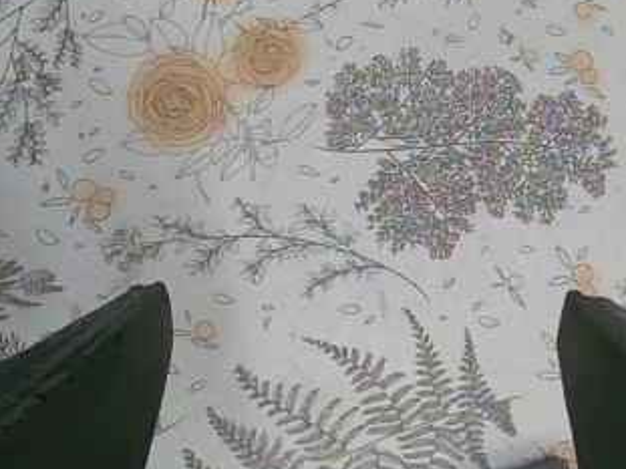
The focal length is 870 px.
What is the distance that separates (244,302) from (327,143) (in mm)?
74

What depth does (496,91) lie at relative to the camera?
374mm

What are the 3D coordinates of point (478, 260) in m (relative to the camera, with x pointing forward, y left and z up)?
(0.366, -0.071, -0.011)

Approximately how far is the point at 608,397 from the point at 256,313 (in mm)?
243

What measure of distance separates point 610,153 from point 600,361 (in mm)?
281

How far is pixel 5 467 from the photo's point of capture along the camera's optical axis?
8.9cm

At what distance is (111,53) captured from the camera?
35.0 centimetres

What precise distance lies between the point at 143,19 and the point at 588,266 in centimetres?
21.6

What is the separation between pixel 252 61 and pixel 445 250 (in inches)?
4.44

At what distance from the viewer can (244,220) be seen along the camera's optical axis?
35.3 cm

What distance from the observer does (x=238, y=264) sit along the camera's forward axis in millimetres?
351

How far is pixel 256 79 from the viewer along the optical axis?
1.176 ft

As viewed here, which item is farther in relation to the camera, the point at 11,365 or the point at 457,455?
the point at 457,455

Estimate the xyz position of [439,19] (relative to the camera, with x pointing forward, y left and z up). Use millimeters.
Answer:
(373, -56, 94)

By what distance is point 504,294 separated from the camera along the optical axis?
0.37m

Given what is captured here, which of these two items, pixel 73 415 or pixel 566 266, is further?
pixel 566 266

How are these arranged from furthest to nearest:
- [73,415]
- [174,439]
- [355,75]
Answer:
1. [355,75]
2. [174,439]
3. [73,415]

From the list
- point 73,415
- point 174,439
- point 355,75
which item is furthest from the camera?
point 355,75

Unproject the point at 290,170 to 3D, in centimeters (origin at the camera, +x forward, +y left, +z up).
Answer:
(35.7, 0.8, 2.7)

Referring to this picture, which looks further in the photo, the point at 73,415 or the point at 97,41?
the point at 97,41

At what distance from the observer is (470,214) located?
0.37 m

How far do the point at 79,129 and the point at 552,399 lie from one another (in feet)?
0.74

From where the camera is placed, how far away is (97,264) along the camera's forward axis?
343 millimetres
